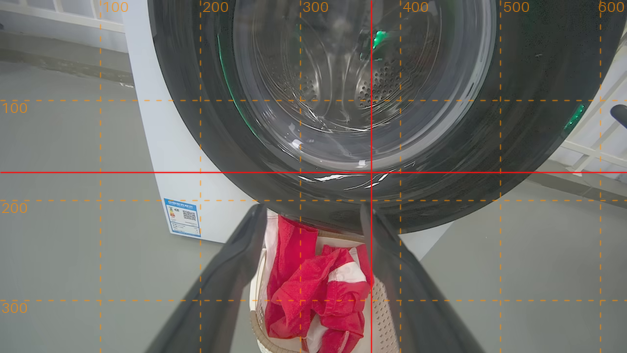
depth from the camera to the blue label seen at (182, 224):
0.50 m
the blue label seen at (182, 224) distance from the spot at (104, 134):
0.46 m
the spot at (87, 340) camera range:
0.35 m
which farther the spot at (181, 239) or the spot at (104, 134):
the spot at (104, 134)
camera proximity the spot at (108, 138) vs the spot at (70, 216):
the spot at (70, 216)
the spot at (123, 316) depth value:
0.39 m
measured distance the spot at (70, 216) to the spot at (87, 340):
0.28 m
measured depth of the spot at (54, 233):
0.45 m
